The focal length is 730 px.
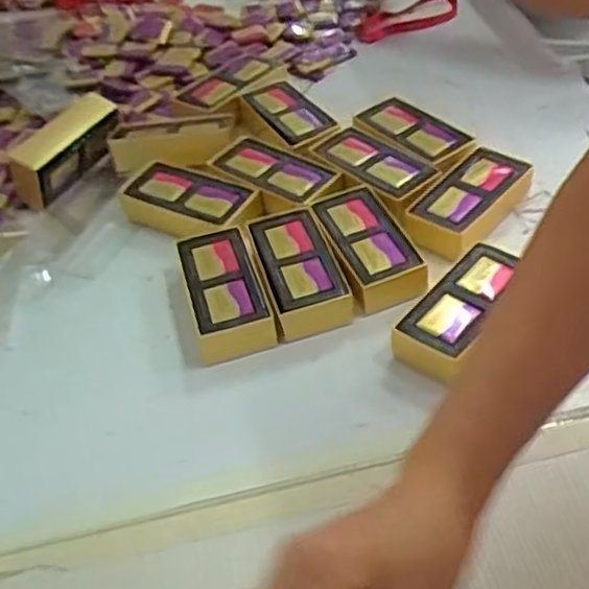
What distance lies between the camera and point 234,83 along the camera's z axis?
766 millimetres

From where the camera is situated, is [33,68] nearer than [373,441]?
No

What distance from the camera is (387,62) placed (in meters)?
0.82

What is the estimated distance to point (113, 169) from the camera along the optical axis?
0.72 metres

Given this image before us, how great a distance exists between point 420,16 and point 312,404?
22.87 inches

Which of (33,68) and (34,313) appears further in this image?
(33,68)

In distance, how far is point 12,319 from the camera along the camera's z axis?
0.59 meters

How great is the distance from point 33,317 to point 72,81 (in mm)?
364

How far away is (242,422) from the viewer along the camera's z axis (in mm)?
499

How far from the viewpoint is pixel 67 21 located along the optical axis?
36.87 inches

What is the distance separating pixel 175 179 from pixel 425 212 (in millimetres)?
225

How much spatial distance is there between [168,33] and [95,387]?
0.52m

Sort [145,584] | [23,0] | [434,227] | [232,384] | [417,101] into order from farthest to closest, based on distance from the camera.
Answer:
[23,0], [417,101], [434,227], [232,384], [145,584]

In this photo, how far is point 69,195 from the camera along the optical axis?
2.318ft

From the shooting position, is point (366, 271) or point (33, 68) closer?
point (366, 271)

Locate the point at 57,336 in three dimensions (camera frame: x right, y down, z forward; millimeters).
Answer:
(-182, 33, 581)

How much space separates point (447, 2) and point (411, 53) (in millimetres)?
124

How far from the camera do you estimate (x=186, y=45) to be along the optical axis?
0.88 m

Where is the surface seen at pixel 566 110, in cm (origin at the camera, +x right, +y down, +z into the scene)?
(27.6, -18.7, 73.1)

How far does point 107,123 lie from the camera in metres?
0.72

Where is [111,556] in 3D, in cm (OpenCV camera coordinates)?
(-11.0, 15.8, 44.2)

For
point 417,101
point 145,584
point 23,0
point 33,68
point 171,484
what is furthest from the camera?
point 23,0

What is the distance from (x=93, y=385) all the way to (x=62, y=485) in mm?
79
